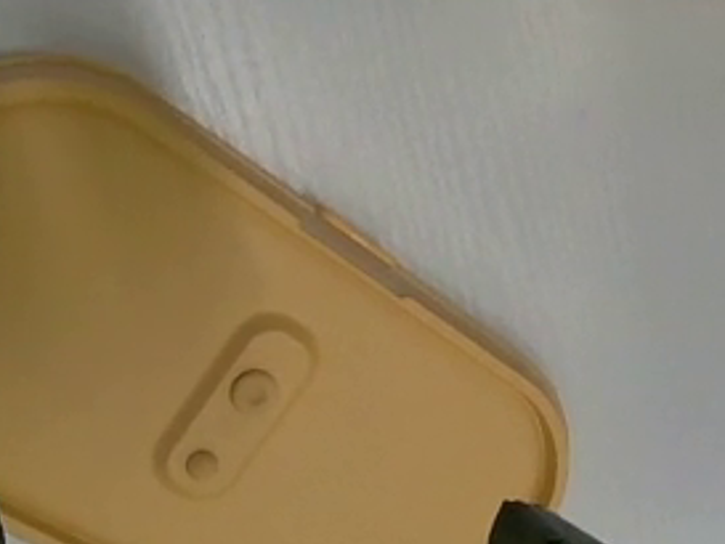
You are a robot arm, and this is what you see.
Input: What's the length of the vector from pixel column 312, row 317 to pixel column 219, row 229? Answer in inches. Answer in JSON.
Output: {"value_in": 1.2}
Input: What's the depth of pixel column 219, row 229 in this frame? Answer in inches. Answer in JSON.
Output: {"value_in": 8.8}
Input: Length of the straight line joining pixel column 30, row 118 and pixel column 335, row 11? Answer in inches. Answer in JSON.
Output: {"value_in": 2.7}
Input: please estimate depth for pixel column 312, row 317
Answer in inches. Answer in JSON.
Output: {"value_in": 9.3}
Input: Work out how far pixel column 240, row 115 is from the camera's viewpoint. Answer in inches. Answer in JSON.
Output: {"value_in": 8.9}
